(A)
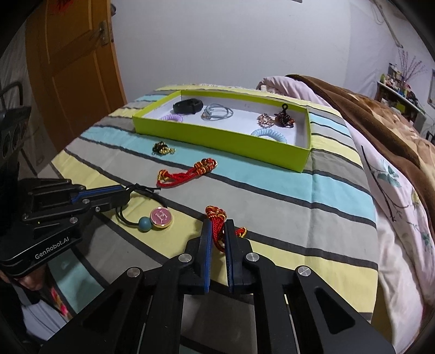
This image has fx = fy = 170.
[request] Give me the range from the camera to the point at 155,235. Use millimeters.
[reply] 138 mm
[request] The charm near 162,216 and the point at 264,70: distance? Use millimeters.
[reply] 1424 mm
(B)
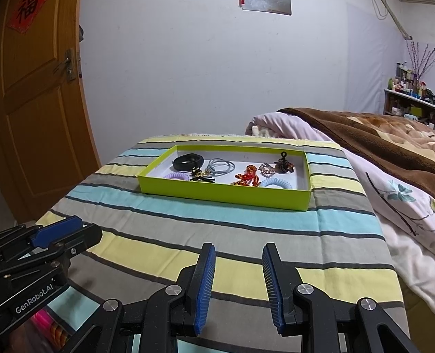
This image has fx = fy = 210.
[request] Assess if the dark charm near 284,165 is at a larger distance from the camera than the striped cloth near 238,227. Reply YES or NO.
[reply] YES
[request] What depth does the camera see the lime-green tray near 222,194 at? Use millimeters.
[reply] 304 mm
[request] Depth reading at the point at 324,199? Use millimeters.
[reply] 288 mm
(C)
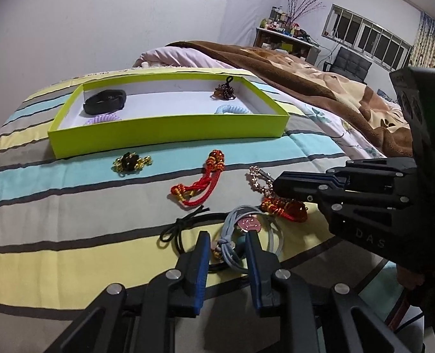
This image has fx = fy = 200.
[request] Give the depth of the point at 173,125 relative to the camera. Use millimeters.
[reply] 186 mm
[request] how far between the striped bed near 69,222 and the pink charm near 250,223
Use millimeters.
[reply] 141 mm
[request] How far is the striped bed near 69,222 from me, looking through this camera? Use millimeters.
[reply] 119 mm
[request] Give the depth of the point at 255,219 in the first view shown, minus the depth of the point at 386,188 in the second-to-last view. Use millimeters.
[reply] -228 mm
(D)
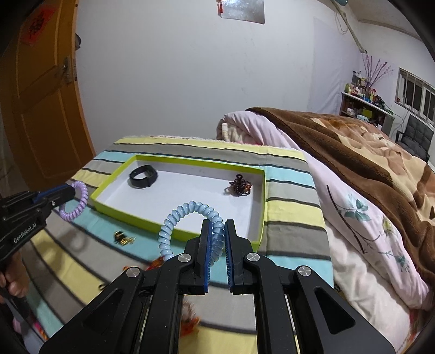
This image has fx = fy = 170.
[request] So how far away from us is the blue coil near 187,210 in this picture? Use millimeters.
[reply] 142 mm
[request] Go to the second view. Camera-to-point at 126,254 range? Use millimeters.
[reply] 233 mm
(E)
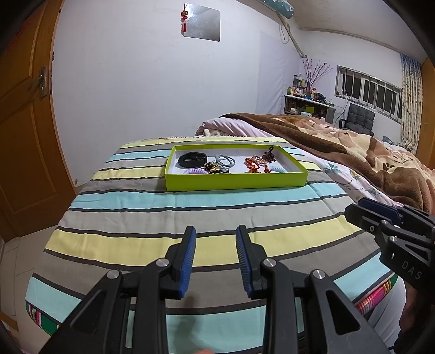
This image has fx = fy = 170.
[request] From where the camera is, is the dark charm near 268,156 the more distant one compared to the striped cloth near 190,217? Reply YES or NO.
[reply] YES
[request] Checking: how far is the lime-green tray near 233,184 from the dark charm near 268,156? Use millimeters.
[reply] 159 mm
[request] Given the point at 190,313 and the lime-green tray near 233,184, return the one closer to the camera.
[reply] the point at 190,313
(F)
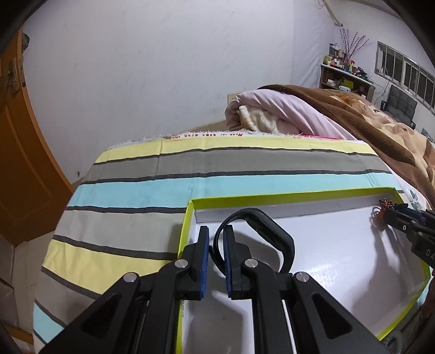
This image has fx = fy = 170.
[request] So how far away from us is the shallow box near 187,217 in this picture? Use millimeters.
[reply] 127 mm
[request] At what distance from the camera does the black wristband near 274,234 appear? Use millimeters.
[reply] 111 mm
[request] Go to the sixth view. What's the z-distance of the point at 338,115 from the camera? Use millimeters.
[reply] 397 mm
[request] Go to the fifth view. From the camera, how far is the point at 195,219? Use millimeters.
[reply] 238 mm
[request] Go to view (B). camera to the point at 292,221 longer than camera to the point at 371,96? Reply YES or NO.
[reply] NO
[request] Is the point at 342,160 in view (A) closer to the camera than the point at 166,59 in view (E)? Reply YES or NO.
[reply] YES
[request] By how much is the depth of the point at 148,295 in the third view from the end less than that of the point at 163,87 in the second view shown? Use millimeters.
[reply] 1223 mm
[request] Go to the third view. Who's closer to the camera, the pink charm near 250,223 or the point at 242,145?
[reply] the pink charm near 250,223
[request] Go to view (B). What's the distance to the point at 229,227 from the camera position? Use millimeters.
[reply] 265 mm
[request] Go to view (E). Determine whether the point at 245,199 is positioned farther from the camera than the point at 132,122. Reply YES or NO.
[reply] NO
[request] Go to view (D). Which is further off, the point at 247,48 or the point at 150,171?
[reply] the point at 247,48
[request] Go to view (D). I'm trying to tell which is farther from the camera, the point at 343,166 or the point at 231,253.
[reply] the point at 343,166
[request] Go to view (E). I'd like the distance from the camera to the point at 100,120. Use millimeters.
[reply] 955 mm
